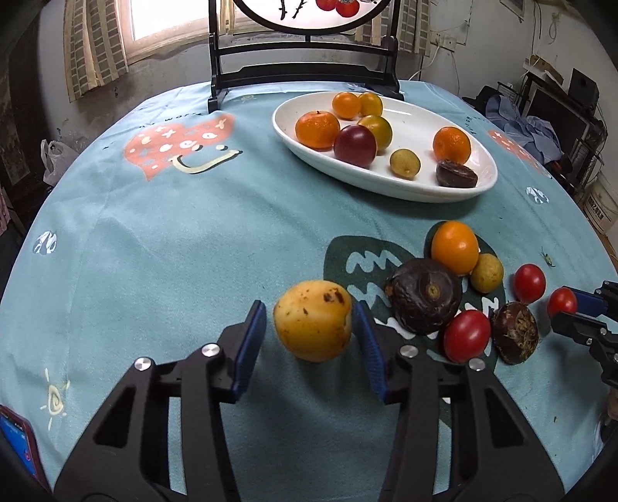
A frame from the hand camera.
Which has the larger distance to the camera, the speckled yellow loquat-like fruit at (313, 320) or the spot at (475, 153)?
The spot at (475, 153) is farther.
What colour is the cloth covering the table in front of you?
The cloth is mainly a teal blue.
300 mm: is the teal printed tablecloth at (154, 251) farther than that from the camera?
No.
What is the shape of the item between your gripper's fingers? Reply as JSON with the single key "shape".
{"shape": "round"}
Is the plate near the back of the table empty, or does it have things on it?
The plate has several fruits or vegetables on it.
